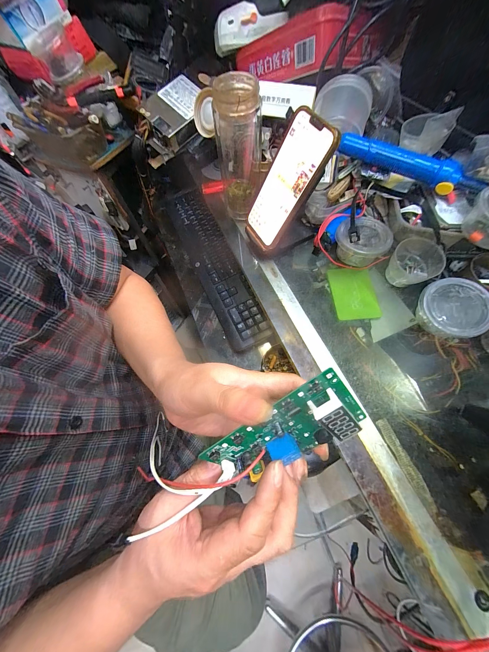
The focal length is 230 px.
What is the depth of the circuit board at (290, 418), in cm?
17.5
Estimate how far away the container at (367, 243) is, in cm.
35.6
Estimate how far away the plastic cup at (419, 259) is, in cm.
33.7
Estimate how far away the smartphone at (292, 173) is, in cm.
33.2
